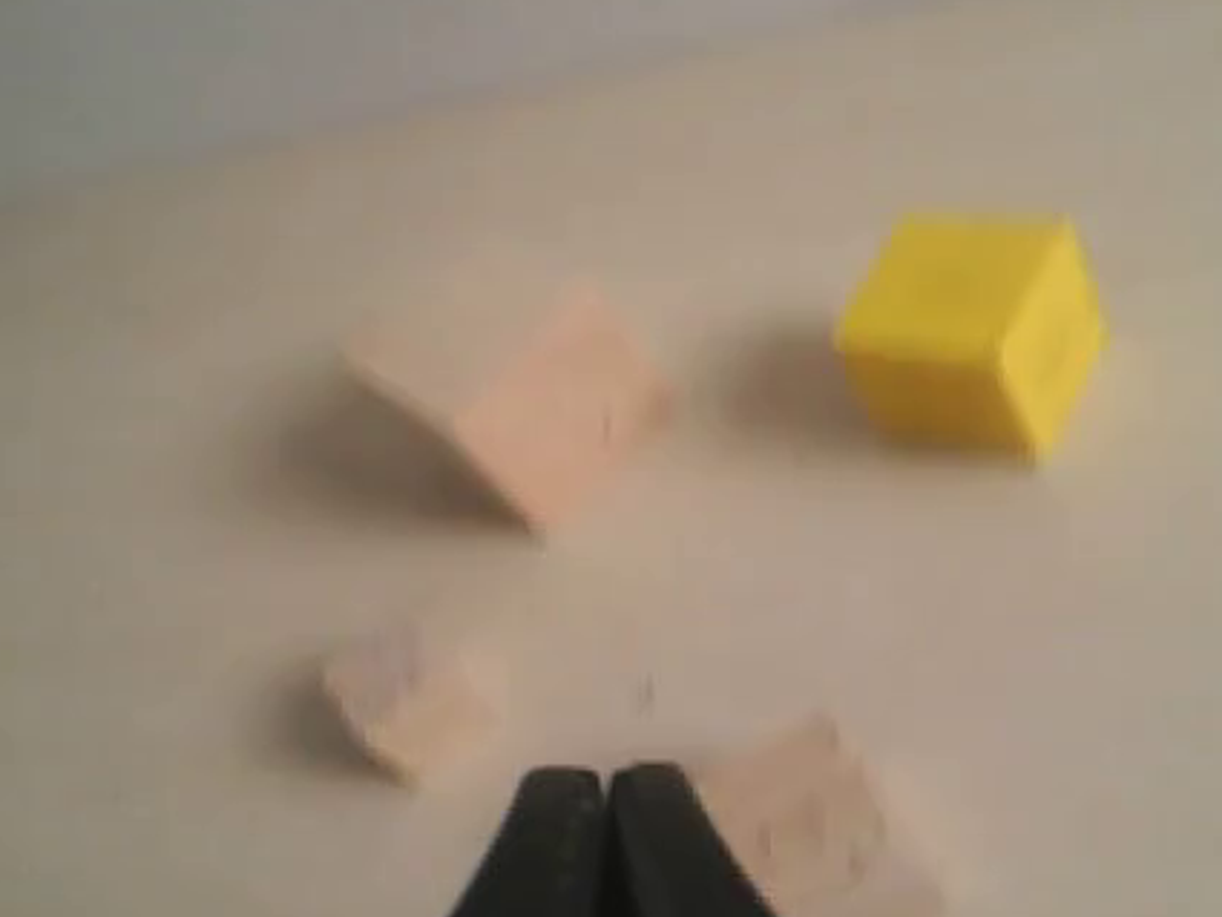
Query: How far is the small cube at pixel [795, 806] from where the picture was taken? Give it in cm.
Result: It's about 38.8 centimetres away.
Query: I'm curious how wide the yellow cube at pixel [973, 332] is. Give it in cm.
Result: Just about 9.7 centimetres.
Query: How far from the camera would you say the yellow cube at pixel [973, 332] is? Give it in cm.
Result: Somewhere near 46.2 centimetres.
